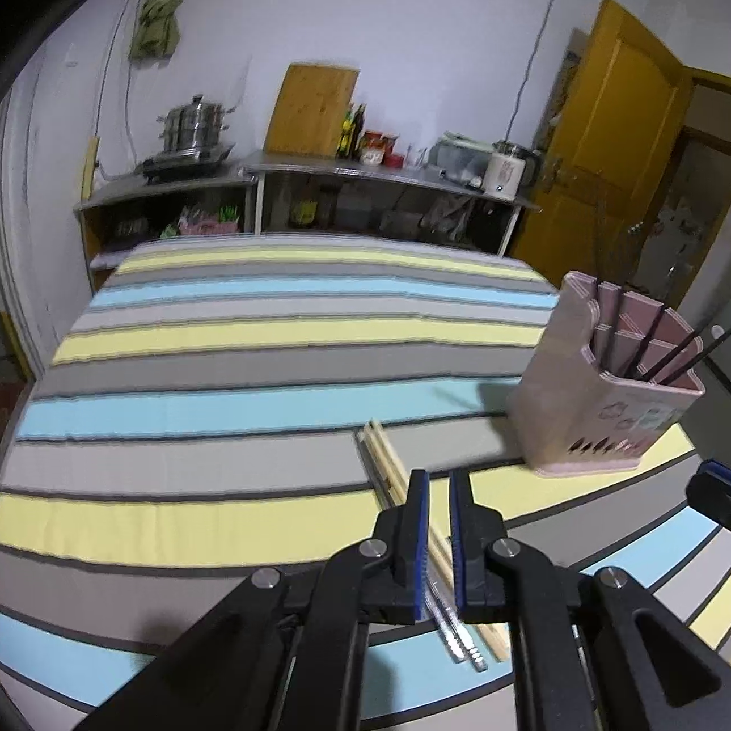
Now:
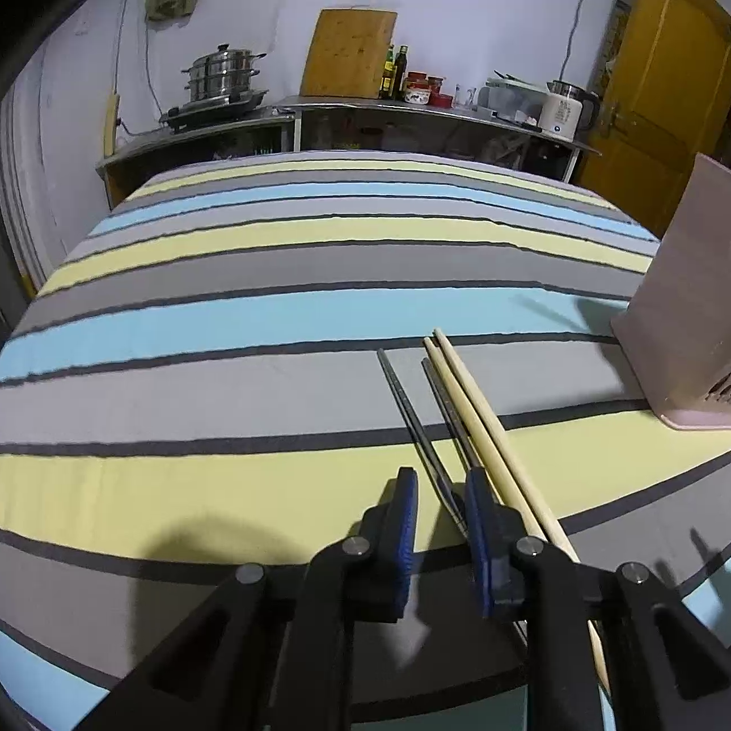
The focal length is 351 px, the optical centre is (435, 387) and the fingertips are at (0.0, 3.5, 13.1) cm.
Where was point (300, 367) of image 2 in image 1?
[283, 446]
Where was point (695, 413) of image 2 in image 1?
[563, 465]
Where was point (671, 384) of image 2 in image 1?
[543, 445]
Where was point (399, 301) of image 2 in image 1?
[345, 396]
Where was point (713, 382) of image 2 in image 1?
[569, 444]
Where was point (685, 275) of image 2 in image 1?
[550, 372]
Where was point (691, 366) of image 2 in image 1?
[555, 432]
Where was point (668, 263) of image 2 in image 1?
[541, 362]
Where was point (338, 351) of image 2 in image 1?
[308, 435]
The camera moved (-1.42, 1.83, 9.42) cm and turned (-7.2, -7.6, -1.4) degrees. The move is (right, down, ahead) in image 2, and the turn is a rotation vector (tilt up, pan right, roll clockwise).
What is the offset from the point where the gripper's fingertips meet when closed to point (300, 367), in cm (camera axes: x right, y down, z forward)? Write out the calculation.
In image 1: (283, 446)
Lens distortion: too large to triangulate
Depth ≈ 15.0 cm
Right of the camera ≈ -6.1 cm
Down from the camera ≈ -0.9 cm
From the fingertips = (right, down, depth) - fingertips = (-6.1, -0.9, 15.0) - (0.0, 3.5, 13.1) = (-6.1, -4.4, 1.9) cm
Would the fingertips close on that exact spot? no
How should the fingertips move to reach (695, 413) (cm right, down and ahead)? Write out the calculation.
In image 1: (563, 465)
Lens distortion: too large to triangulate
Depth ≈ 16.3 cm
Right of the camera ≈ 15.2 cm
Down from the camera ≈ 1.5 cm
From the fingertips = (right, down, depth) - fingertips = (15.2, 1.5, 16.3) - (0.0, 3.5, 13.1) = (15.2, -2.0, 3.2) cm
Would the fingertips close on that exact spot? no
